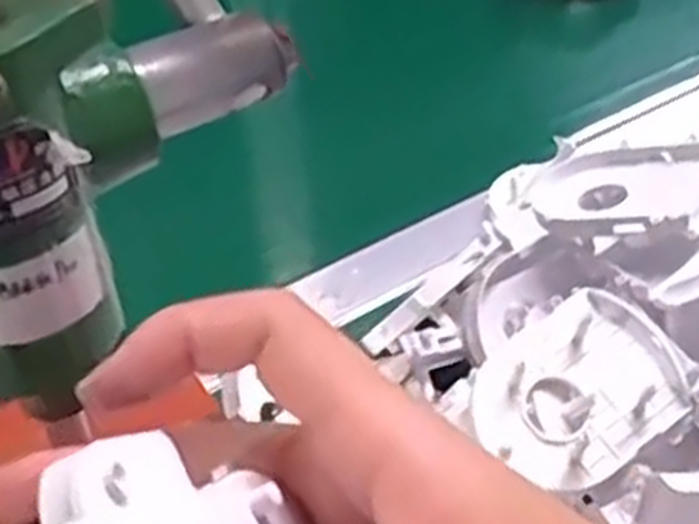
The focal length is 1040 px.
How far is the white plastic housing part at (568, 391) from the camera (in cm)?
40.7
